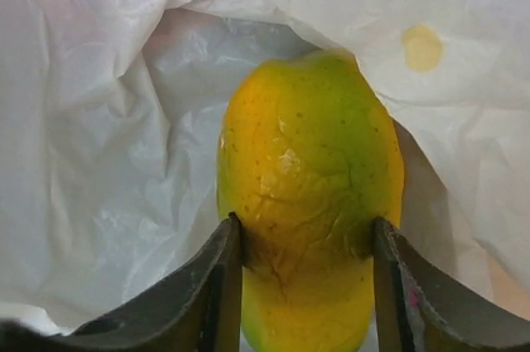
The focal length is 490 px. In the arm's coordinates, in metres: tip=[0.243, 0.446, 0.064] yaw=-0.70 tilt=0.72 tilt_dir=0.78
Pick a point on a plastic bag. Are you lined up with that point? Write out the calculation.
Plastic bag: at (101, 4)
Spot straight below the gripper: (311, 236)
Gap right in the image ≈ -0.070 m
Gap up in the image ≈ 0.075 m
Image right, in the arm's axes = (cos(yaw), sin(yaw)) = (cos(-0.70), sin(-0.70)) = (0.765, -0.644)
Image up, in the arm's axes = (-sin(yaw), cos(yaw)) = (0.644, 0.765)
Move = gap right × image right + gap up × image up = -0.070 × (0.765, -0.644) + 0.075 × (0.644, 0.765) = (-0.005, 0.102) m
Target = tip + move = (0.243, 0.446) + (-0.005, 0.102) = (0.238, 0.548) m
Length of the move = √((-0.005)² + 0.102²) = 0.102 m
Lined up (within 0.02 m)? 0.102 ≥ 0.02, so no
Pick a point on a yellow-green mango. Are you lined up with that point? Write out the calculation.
Yellow-green mango: at (310, 161)
Spot straight below the gripper: (311, 236)
Gap right in the image ≈ -0.001 m
Gap up in the image ≈ 0.024 m
Image right, in the arm's axes = (cos(yaw), sin(yaw)) = (cos(-0.70), sin(-0.70)) = (0.765, -0.644)
Image up, in the arm's axes = (-sin(yaw), cos(yaw)) = (0.644, 0.765)
Move = gap right × image right + gap up × image up = -0.001 × (0.765, -0.644) + 0.024 × (0.644, 0.765) = (0.015, 0.019) m
Target = tip + move = (0.243, 0.446) + (0.015, 0.019) = (0.258, 0.465) m
Length of the move = √(0.015² + 0.019²) = 0.024 m
Lined up (within 0.02 m)? 0.024 ≥ 0.02, so no
